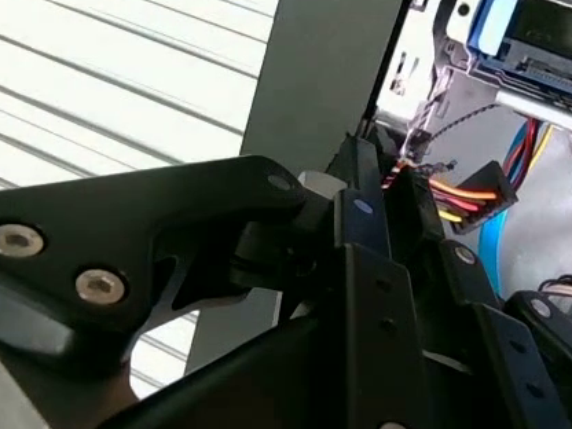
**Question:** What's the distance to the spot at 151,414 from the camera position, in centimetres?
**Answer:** 6.4 cm

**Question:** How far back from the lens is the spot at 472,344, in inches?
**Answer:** 3.6 in

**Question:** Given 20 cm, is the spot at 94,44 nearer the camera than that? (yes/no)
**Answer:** No

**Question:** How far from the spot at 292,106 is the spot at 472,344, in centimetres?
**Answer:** 9.8 cm

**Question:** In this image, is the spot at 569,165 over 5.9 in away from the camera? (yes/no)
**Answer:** Yes

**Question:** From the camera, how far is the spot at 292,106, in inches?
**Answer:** 6.6 in

